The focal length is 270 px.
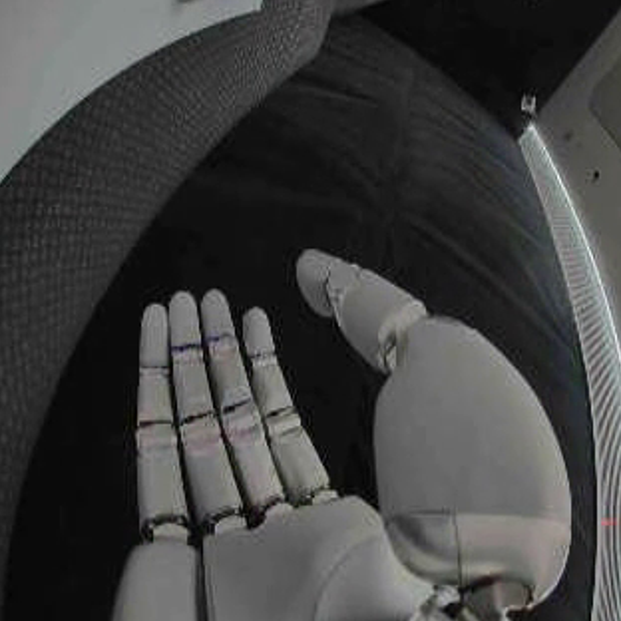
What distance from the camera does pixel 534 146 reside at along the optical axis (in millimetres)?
1982

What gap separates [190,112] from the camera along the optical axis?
0.821ft

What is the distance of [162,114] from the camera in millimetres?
210

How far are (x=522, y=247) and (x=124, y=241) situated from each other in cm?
171.1

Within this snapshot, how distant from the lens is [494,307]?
90.6 centimetres

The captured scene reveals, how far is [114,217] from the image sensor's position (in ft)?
0.669

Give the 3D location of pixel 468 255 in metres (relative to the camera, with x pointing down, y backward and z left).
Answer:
(-0.192, -0.958, -0.637)

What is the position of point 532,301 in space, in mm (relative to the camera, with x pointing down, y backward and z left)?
(-65, -1051, -1110)

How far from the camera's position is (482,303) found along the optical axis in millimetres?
885

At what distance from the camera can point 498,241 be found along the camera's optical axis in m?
1.107

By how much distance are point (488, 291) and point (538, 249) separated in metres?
0.862

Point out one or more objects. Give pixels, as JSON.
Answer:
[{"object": "board", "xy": [50, 50]}]

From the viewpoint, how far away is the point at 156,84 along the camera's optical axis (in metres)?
0.183
